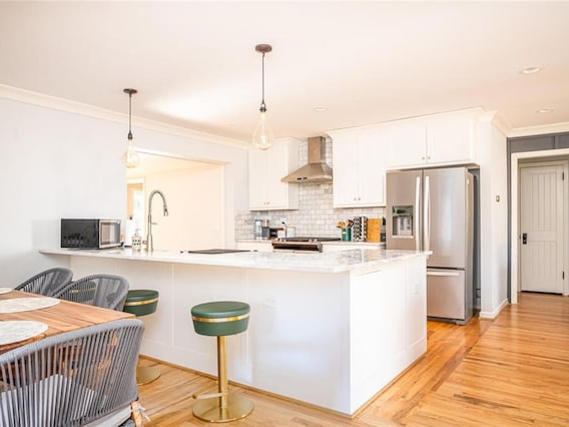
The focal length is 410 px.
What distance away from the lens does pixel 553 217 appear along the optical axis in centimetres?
632

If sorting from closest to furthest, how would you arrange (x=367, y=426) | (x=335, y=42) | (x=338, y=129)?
(x=367, y=426), (x=335, y=42), (x=338, y=129)

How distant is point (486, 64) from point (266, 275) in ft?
7.58

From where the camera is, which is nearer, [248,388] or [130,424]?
[130,424]

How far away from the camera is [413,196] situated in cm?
471

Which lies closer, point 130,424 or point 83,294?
point 130,424

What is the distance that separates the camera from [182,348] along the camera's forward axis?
3.20 metres

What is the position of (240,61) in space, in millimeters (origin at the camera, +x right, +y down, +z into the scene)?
(-323, -1125, 3063)

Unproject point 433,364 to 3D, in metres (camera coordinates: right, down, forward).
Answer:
(1.17, 1.19, 3.27)

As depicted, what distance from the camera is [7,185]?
12.2 ft

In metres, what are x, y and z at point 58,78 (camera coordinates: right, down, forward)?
(-1.88, -1.12, 3.43)

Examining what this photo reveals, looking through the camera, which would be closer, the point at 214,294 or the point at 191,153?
the point at 214,294

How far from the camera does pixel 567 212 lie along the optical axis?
6.19m

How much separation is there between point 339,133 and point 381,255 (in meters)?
2.82

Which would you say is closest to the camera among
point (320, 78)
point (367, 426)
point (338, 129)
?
point (367, 426)

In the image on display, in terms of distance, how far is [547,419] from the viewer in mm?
2347

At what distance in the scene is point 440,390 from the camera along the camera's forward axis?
2771 millimetres

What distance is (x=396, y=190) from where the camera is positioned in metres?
4.85

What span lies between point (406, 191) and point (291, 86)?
76.1 inches

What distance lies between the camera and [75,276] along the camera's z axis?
13.4 ft

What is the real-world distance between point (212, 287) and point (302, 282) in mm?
758

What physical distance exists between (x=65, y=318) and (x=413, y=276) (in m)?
2.51

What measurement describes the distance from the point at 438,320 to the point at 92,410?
4.17 m
